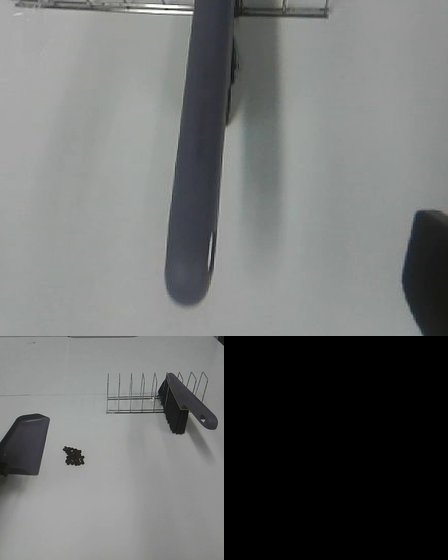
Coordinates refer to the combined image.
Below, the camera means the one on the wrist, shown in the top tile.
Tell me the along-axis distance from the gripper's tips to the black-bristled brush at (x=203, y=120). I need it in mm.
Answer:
168 millimetres
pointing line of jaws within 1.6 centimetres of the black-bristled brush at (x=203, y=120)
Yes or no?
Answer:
no
